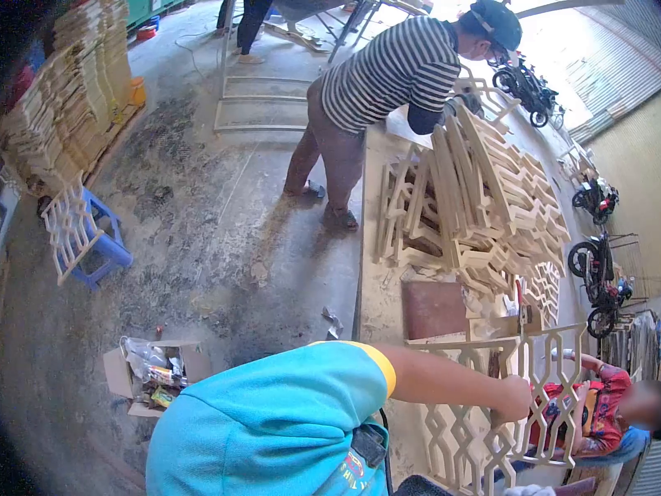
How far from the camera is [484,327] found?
657 mm

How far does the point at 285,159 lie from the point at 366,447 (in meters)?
1.730

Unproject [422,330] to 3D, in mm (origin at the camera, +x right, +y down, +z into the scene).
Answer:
(232, 208, 588)

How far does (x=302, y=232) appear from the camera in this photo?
1517 mm

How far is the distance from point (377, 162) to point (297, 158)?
70.7 centimetres

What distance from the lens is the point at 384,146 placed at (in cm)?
81.4

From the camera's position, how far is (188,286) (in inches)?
47.52

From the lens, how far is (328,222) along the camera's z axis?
5.204ft

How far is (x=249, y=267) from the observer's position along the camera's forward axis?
4.419 ft

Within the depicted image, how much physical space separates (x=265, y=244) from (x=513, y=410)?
137.3 centimetres

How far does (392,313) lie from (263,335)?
0.843 m

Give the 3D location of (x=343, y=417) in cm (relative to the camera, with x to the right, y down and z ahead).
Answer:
(0.7, 13.4, 16.8)

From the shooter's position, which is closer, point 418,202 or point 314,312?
point 418,202

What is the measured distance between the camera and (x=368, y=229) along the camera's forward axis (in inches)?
26.67

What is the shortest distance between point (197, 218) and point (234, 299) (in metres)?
0.532

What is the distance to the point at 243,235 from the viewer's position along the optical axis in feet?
4.607

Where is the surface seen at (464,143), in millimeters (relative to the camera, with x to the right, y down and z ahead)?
(309, -253, 502)

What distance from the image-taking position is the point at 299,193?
1.542 meters

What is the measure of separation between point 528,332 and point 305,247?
1.224 meters
